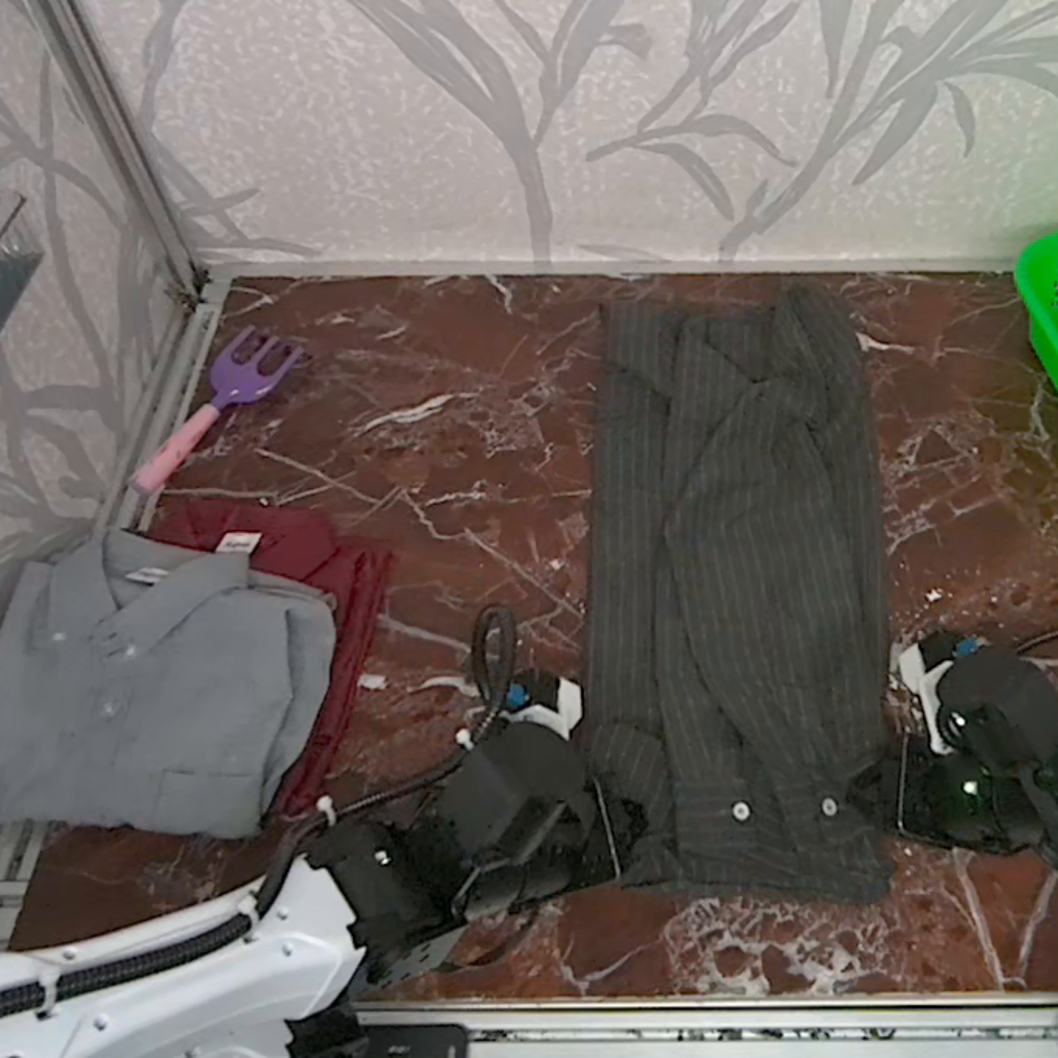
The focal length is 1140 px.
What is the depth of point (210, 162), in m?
1.173
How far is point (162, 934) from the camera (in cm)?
52.4
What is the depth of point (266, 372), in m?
1.144
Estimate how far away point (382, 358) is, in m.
1.174
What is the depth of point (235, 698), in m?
0.891
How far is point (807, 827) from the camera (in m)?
0.864
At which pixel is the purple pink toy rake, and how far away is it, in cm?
(249, 376), 114.2 cm
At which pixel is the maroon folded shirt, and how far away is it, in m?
(185, 521), 1.025 m
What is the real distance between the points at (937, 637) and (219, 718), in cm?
55.0
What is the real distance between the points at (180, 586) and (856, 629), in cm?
54.6
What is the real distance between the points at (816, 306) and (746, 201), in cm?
14.2
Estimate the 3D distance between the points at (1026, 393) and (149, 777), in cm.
84.7
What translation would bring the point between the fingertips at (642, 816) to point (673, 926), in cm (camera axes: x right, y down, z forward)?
2.3, 7.2, -1.9
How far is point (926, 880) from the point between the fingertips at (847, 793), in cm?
8.2
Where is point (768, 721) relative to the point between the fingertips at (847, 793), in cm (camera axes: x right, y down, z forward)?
-5.7, -4.1, 4.5
